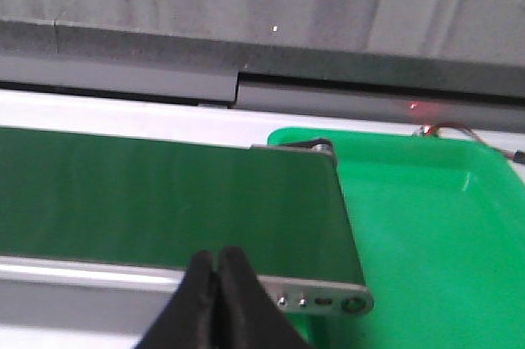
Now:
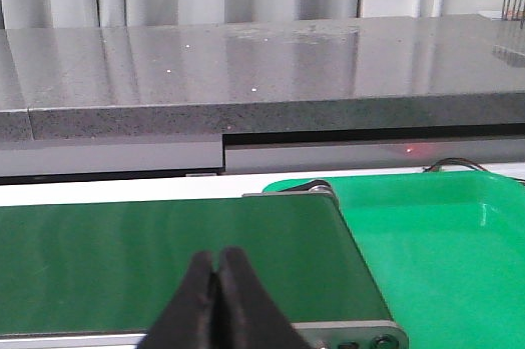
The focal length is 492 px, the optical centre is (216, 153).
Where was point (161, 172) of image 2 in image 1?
[175, 98]
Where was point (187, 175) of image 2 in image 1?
[200, 105]
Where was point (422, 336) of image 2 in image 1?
[385, 287]
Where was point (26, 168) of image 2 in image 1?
[48, 77]
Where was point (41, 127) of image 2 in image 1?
[66, 42]
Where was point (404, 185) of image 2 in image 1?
[399, 145]
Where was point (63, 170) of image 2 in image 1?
[83, 84]
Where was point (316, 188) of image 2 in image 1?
[319, 147]
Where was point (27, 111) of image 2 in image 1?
[54, 24]
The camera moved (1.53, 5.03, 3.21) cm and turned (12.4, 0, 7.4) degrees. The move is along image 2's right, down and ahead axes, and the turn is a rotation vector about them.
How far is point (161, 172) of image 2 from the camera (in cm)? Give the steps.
In image 1: (175, 98)
Lens distortion: small
Corrected for the turn = (175, 98) rotated by (-12.4, 0, -7.4) degrees = (175, 210)
Parallax in y = 210 − 172 = 38 px
Pixels from centre = 210 − 153 = 57 px
Depth = (focal length × move down − pixels from centre × move ahead) / parallax = (492 × 5.03 − 57 × 3.21) / 38 = (2474.76 − 182.97) / 38 = 2291.79 / 38 = 60.3 cm
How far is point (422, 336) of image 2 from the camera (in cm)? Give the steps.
In image 1: (385, 287)
Lens distortion: small
Corrected for the turn = (385, 287) rotated by (-12.4, 0, -7.4) degrees = (424, 384)
Parallax in y = 384 − 336 = 48 px
Pixels from centre = 384 − 153 = 231 px
Depth = (focal length × move down − pixels from centre × move ahead) / parallax = (492 × 5.03 − 231 × 3.21) / 48 = (2474.76 − 741.51) / 48 = 1733.25 / 48 = 36.1 cm
